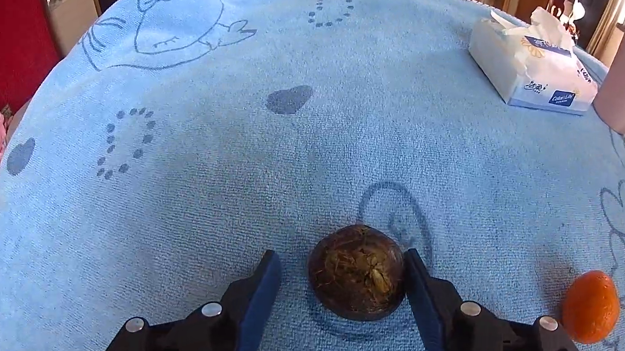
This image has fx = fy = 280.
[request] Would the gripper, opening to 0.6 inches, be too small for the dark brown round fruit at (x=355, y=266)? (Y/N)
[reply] Y
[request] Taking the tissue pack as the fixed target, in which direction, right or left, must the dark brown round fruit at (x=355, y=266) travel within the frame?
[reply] Right
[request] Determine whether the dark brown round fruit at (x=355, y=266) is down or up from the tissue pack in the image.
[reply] Down
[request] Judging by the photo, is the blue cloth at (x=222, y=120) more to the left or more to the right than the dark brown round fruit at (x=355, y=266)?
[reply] Left
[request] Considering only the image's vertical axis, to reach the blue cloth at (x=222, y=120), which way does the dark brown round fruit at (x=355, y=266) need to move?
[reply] Up
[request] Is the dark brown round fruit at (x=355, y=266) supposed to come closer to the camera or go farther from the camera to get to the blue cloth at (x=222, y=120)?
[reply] Farther
